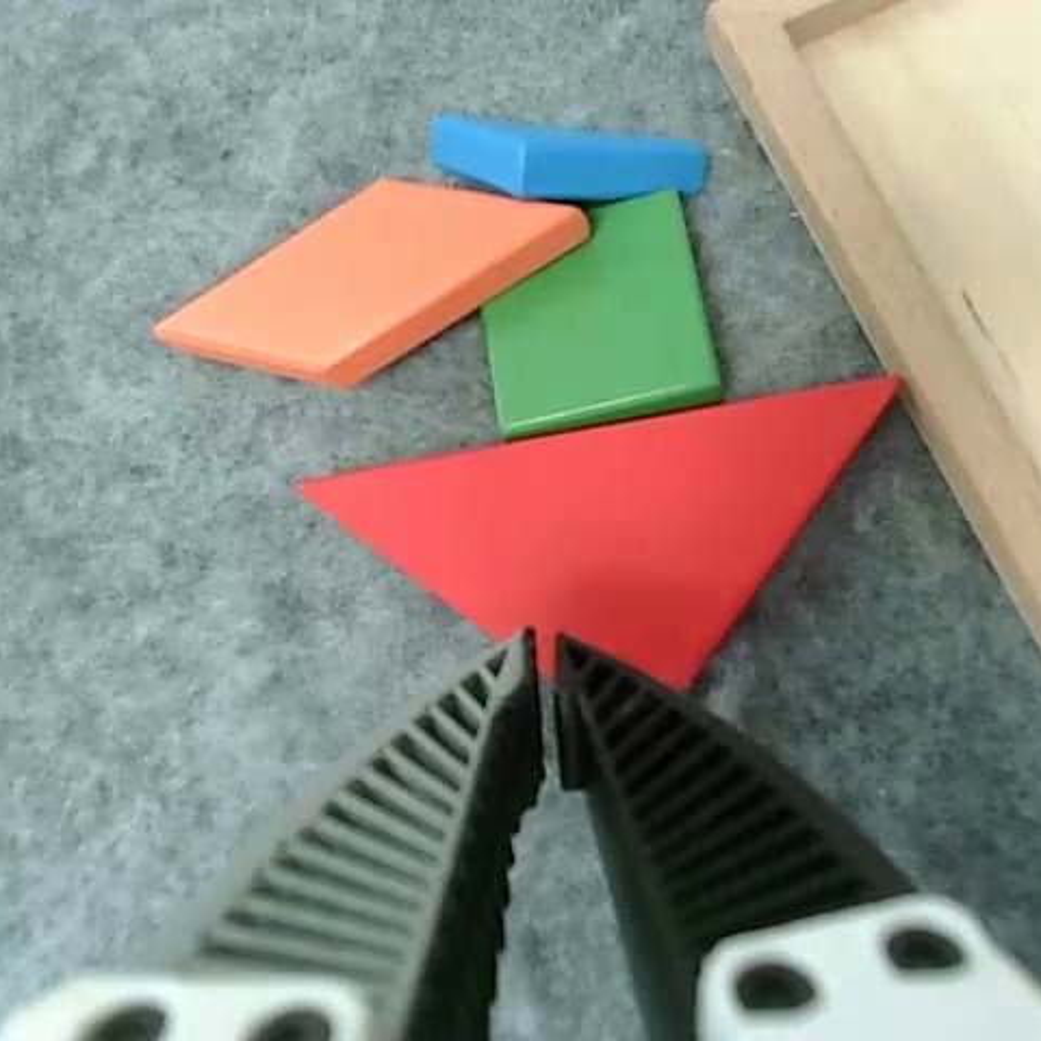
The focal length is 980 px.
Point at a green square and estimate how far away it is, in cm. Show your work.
Location: (599, 341)
Endpoints: (486, 337), (698, 294)
Apparent span = sqrt((698 - 486)^2 + (337 - 294)^2) = 216 px
Real span: about 3.6 cm
Depth = focal length * real span / apparent span = 980 * 3.6 / 216 = 16.3 cm
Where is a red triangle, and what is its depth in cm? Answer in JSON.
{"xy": [623, 536], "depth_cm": 15.0}
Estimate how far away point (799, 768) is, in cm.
14.8
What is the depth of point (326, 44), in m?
0.19
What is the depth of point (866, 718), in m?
0.15
